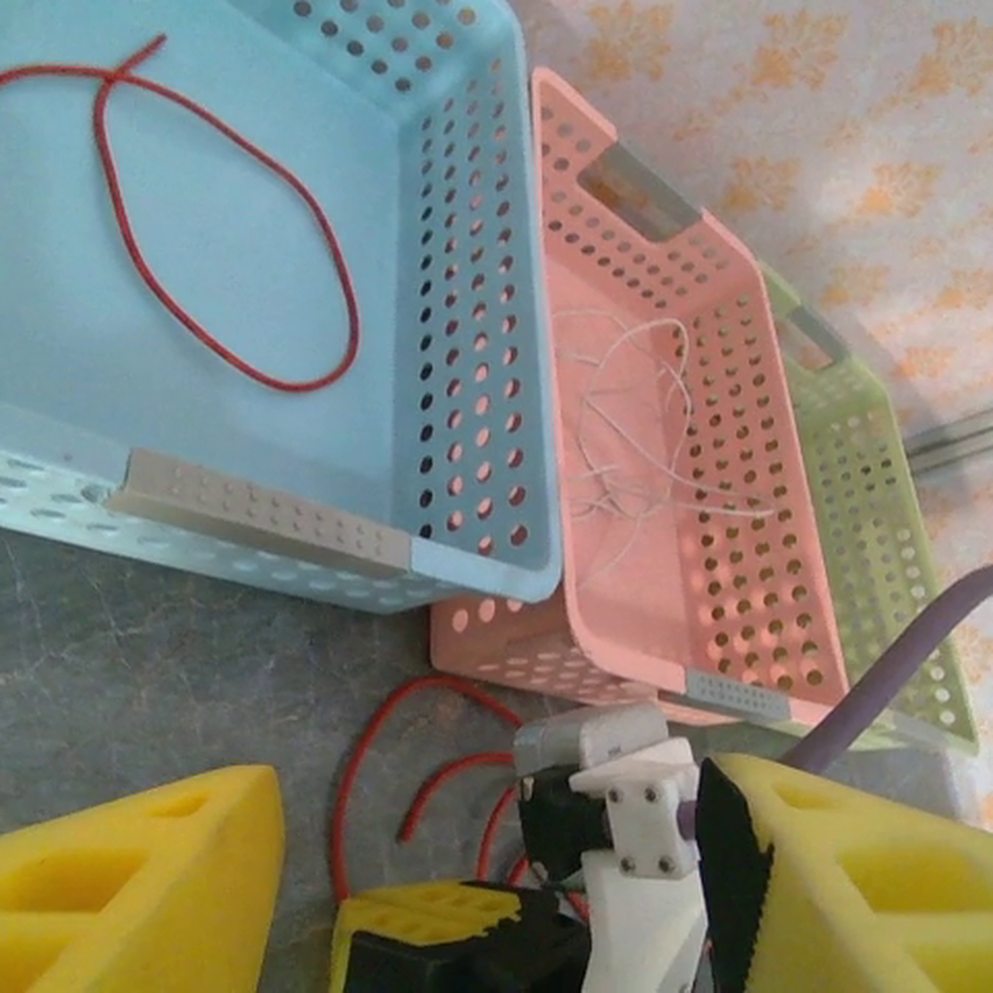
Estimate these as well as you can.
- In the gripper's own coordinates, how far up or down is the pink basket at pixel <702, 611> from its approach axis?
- down 18.5 cm
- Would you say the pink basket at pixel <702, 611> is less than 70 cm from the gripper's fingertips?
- yes
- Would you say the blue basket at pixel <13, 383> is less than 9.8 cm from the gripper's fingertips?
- no
